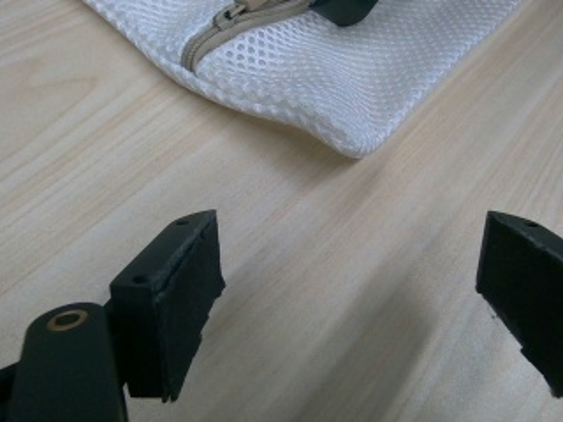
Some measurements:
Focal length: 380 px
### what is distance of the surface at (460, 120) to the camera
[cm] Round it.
15 cm

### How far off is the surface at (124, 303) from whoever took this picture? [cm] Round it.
6 cm

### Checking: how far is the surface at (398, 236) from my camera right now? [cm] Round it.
13 cm

